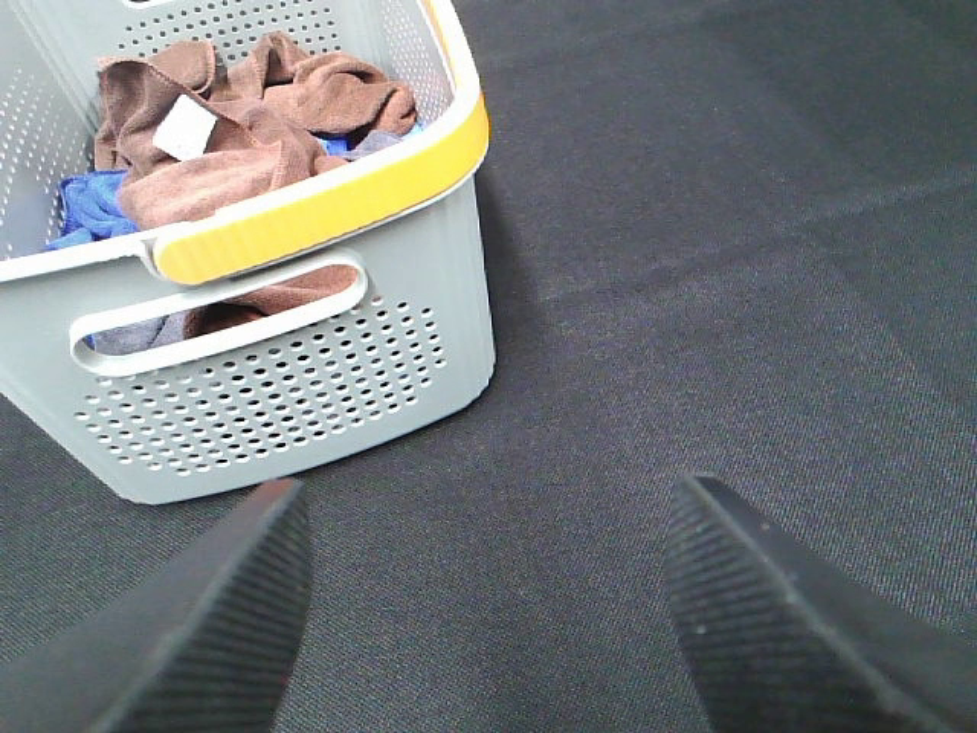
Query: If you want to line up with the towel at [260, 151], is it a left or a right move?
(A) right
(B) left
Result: B
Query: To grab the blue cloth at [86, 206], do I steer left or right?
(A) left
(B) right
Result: A
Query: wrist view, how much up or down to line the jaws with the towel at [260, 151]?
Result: 1.3 centimetres up
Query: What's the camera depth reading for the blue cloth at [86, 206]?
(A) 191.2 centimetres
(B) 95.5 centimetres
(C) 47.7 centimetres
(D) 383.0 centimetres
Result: C
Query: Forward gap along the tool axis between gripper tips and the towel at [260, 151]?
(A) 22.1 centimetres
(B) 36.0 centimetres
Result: B
